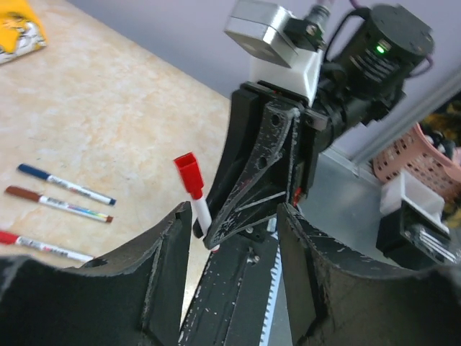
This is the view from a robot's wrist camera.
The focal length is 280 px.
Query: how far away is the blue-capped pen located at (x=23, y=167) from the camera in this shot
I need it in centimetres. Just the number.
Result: 40.2
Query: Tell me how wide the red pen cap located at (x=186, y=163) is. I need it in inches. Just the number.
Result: 0.5
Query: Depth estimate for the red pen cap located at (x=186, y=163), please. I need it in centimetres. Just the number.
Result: 17.4
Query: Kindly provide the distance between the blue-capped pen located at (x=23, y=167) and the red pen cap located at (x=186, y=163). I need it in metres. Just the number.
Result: 0.357
